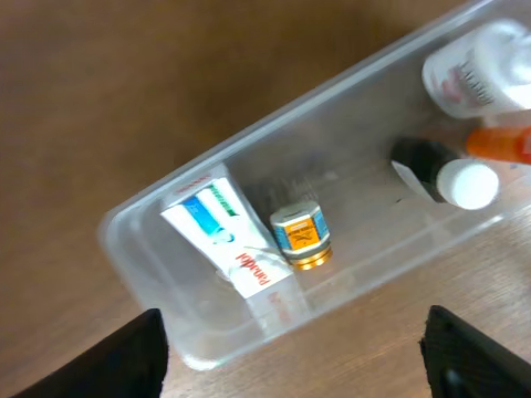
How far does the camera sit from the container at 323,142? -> 32.7 cm.
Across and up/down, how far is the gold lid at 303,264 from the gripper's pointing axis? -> 0.4 cm right / 11.4 cm down.
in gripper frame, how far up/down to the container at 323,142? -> 2.4 cm down.
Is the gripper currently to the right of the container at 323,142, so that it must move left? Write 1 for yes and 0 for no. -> 0
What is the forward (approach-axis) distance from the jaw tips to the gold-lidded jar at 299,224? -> 18.6 cm.
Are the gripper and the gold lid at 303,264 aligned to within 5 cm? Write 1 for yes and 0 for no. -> 0
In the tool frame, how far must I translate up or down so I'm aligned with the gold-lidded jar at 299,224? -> 7.7 cm down.
